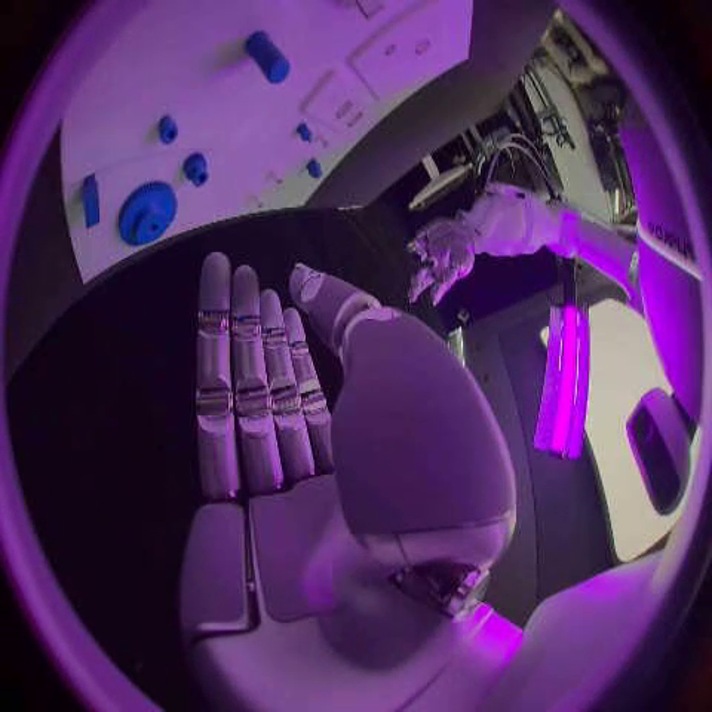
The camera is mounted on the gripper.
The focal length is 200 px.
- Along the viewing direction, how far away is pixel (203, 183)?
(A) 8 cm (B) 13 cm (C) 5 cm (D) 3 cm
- B
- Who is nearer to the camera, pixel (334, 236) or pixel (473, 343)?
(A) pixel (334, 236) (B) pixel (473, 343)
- A
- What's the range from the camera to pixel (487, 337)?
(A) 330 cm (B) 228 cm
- B
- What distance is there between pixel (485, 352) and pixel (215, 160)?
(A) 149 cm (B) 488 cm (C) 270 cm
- C
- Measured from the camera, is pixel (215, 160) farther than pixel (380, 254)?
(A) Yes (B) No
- B
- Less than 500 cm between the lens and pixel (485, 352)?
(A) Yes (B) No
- A
